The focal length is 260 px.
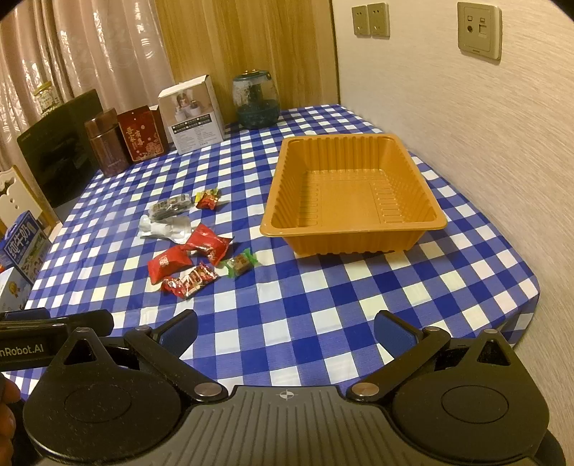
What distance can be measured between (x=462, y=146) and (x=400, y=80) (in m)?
0.218

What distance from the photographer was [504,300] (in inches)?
9.55

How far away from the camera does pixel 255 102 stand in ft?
2.136

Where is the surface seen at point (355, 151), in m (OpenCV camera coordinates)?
(0.130, -0.180, 0.463)

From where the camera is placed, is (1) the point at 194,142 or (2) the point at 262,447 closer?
(2) the point at 262,447

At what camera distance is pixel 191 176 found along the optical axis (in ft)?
1.866

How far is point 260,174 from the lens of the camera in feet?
1.706

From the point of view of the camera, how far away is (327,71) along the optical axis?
0.718m

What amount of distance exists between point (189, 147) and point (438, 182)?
61.7cm

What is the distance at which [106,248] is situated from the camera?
42.7 cm

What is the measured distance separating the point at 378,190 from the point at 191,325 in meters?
0.390

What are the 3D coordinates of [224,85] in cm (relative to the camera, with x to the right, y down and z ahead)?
(-18.4, -48.8, 68.7)

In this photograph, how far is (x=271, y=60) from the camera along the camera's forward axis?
661 millimetres

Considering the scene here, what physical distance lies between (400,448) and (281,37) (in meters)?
0.878

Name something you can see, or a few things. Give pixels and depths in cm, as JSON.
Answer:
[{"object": "white box", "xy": [194, 111], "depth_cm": 60.2}]

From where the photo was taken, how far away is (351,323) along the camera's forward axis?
270mm

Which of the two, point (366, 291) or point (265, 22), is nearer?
point (366, 291)

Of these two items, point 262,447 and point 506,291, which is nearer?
point 262,447
